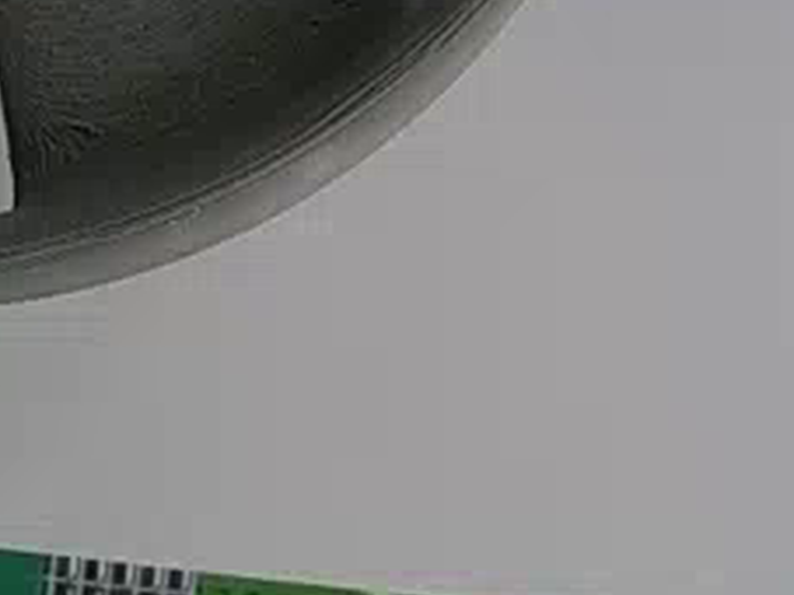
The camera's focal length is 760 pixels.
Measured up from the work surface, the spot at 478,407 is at 0.0 cm.
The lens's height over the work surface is 35.4 cm.
